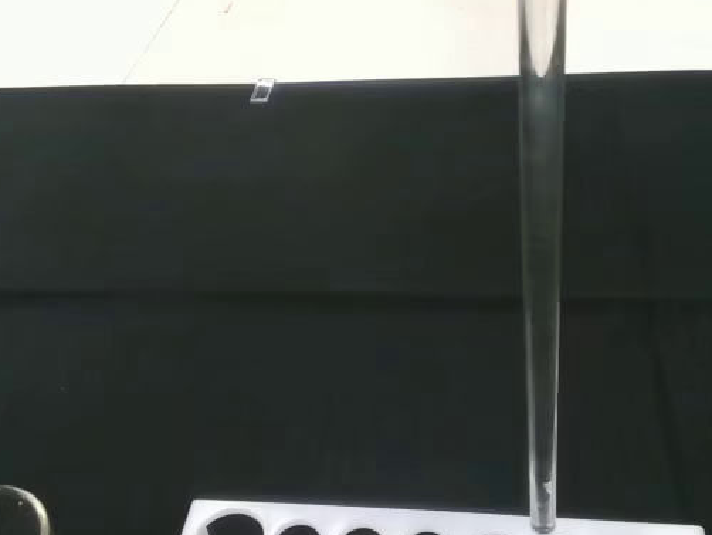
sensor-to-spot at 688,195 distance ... 69.7 cm.
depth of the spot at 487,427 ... 53.0 cm.
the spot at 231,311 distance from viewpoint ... 63.2 cm.
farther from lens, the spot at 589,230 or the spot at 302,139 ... The spot at 302,139.
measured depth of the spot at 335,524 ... 41.0 cm.
